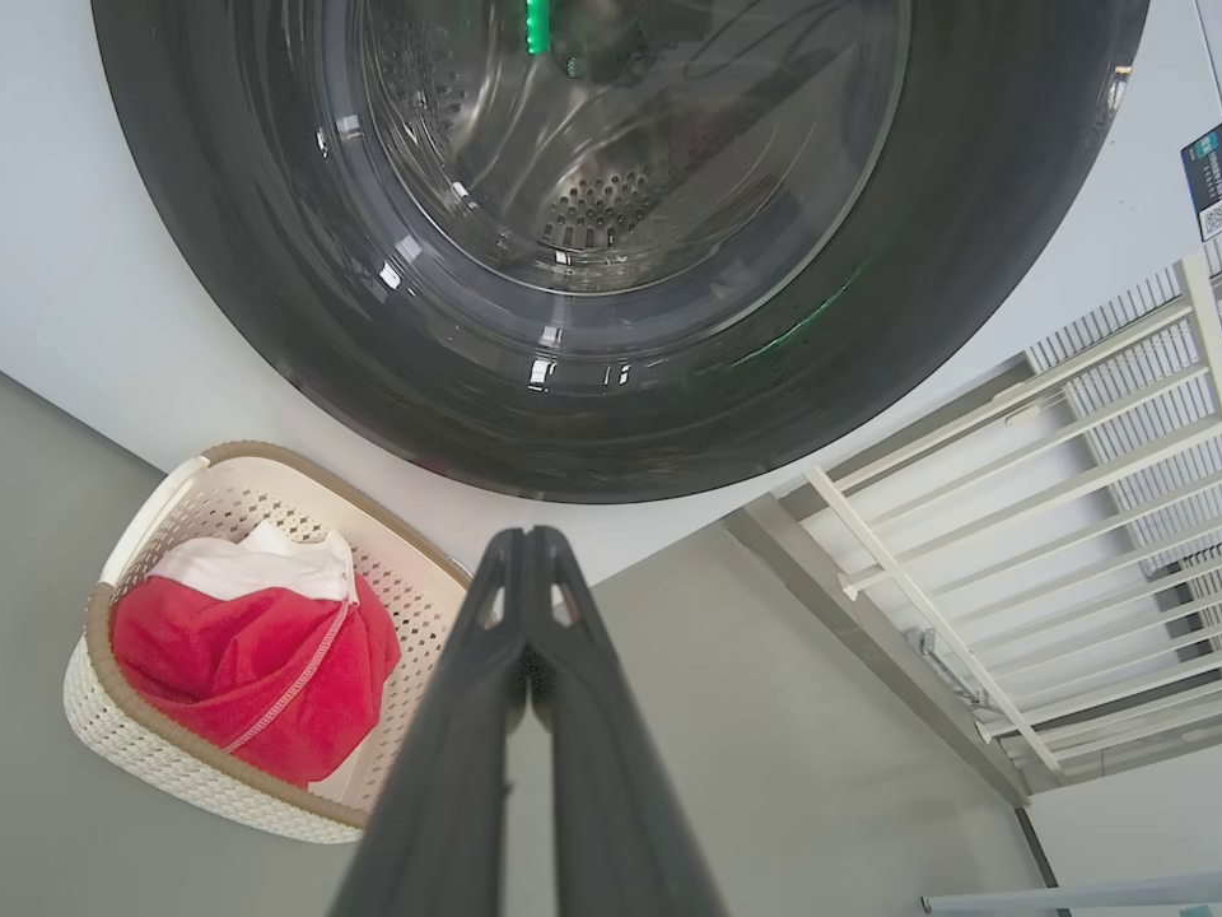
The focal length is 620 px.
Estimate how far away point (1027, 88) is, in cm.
27.0
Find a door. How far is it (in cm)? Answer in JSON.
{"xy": [284, 280], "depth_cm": 36.1}
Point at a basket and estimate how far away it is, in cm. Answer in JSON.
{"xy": [145, 752], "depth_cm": 31.6}
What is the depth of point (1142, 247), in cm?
33.8
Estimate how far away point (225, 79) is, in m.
0.298
